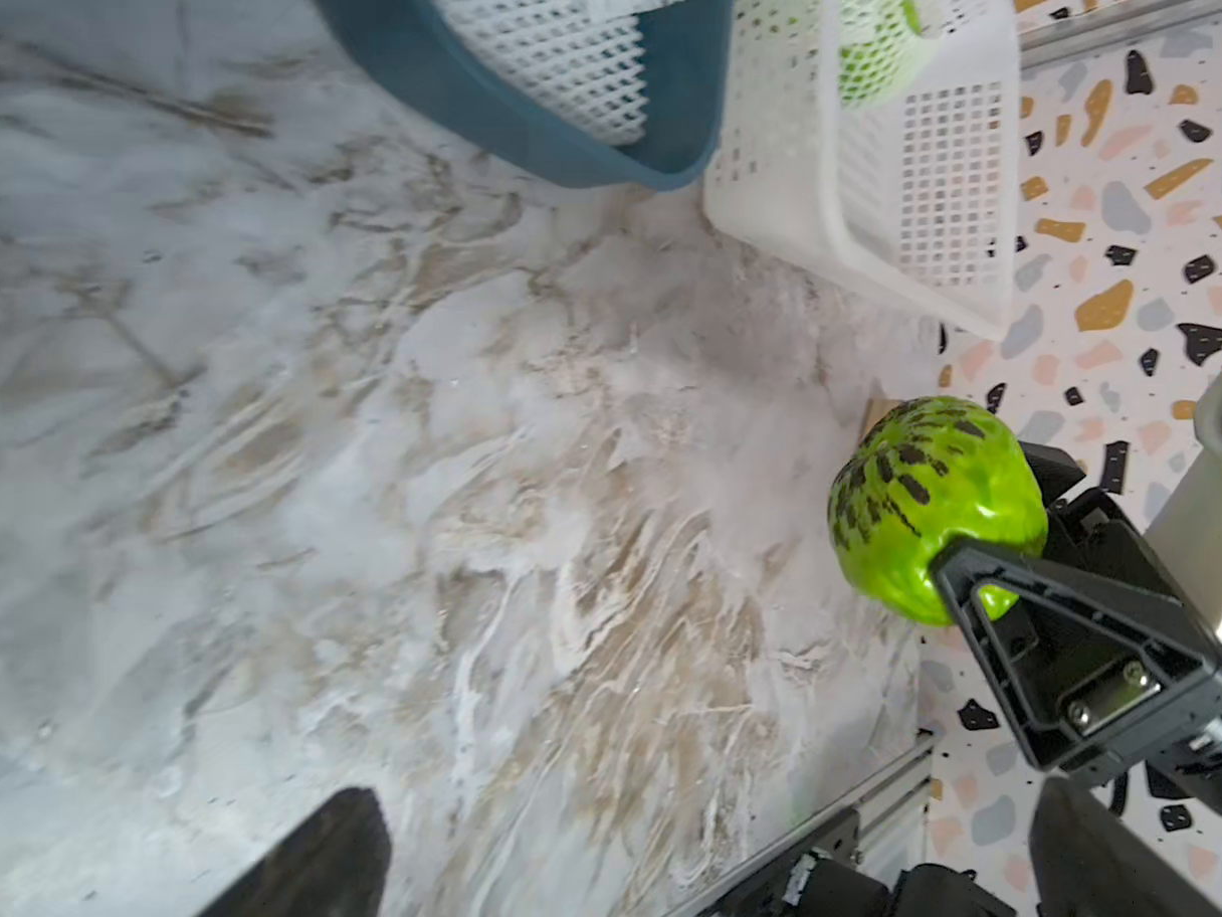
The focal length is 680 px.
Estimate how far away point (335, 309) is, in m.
0.237
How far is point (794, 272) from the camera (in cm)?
48.8
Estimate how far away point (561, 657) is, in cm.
32.5
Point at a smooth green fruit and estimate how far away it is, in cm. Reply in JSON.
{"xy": [939, 479], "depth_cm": 20.8}
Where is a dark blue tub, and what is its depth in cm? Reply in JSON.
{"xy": [376, 5], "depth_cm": 20.5}
